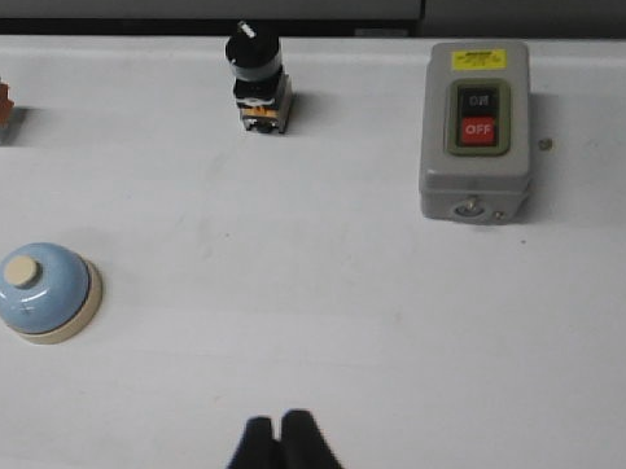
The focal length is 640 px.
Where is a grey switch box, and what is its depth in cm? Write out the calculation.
Location: (476, 175)
Endpoints: (475, 43), (475, 222)
Apparent size = 222 - 43 = 179 px
True size: about 10.8 cm
Distance from the camera = focal length * true size / apparent size = 640 * 10.8 / 179 = 38.6 cm
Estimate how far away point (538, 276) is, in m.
0.37
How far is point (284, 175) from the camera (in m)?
0.43
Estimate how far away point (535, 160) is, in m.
0.41
